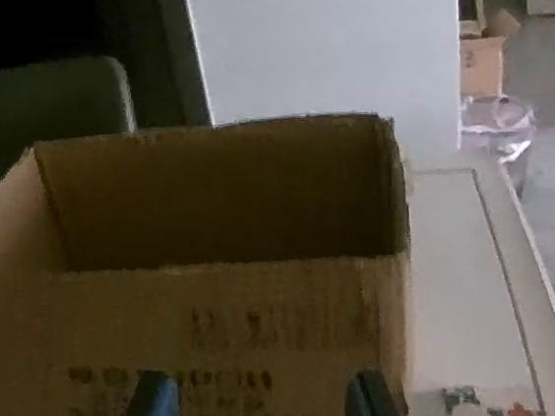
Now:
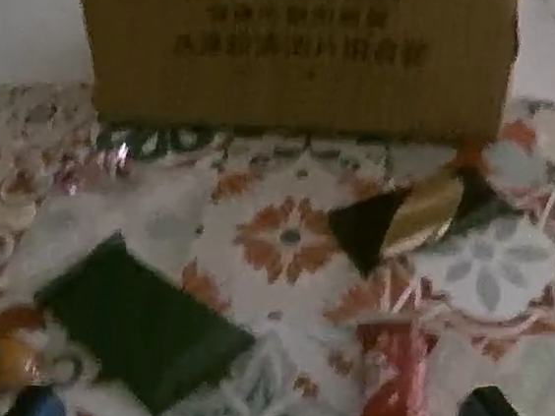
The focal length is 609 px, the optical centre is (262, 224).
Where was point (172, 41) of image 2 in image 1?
[65, 413]
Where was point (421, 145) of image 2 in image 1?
out of view
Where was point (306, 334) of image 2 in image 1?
out of view
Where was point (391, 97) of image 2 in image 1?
out of view
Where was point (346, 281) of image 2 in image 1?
out of view
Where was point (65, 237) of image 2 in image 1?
out of view
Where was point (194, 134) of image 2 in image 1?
out of view
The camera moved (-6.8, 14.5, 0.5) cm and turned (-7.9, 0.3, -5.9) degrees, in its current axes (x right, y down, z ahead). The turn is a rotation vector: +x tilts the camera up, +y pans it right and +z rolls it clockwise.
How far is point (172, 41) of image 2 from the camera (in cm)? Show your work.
Match in image 1: (65, 413)
Lens distortion: too large to triangulate
Depth ≈ 31.0 cm
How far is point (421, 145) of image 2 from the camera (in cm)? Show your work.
Match in image 1: out of view, so can't triangulate
Depth ≈ 33.0 cm
